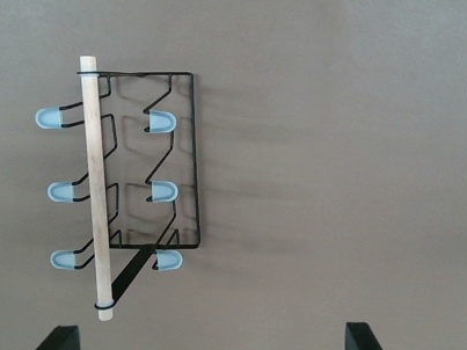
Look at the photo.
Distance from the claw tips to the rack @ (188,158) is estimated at 42.2 cm.
